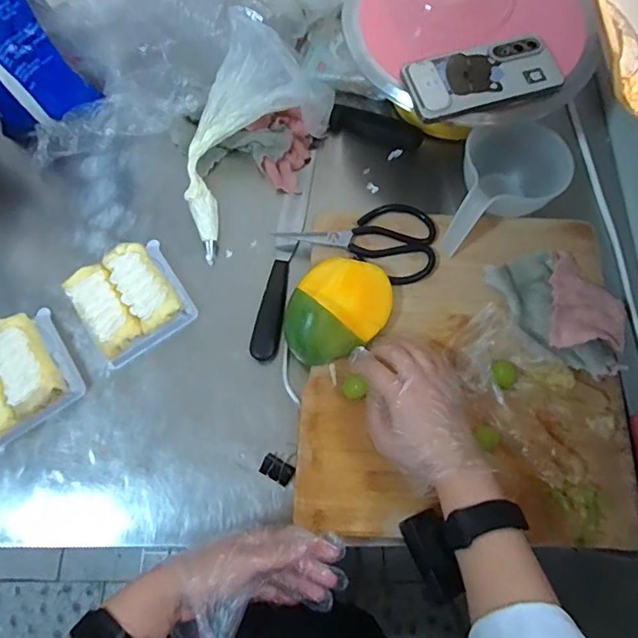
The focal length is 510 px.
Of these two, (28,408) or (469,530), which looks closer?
(469,530)

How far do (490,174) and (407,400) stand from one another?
33.8 cm

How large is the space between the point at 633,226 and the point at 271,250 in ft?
1.454

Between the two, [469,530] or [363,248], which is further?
[363,248]

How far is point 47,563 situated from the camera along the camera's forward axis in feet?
4.062

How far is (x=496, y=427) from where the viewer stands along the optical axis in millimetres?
513

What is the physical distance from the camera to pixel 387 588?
3.965 ft

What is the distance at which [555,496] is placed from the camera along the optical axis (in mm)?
500

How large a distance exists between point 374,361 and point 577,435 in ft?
0.731

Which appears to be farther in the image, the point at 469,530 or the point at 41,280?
the point at 41,280

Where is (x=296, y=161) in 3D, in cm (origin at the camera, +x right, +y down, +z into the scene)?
(-2.8, -20.3, 63.8)

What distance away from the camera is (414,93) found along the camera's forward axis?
51.0 centimetres

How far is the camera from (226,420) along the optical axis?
0.567 m

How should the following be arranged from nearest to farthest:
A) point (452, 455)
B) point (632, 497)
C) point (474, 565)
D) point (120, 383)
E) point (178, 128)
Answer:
point (474, 565) → point (452, 455) → point (632, 497) → point (120, 383) → point (178, 128)

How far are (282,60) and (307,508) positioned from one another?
1.541 ft

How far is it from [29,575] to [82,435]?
2.995ft

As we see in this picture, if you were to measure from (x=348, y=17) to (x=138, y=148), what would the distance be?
316mm

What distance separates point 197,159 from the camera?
0.626 meters

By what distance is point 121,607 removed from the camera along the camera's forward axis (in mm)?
410

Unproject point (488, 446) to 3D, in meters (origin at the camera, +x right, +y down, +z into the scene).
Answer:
(0.167, 0.124, 0.499)

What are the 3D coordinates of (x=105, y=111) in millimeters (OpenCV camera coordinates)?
(-268, -263, 635)

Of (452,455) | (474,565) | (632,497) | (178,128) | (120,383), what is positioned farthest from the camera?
(178,128)

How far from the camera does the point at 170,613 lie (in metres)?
0.415
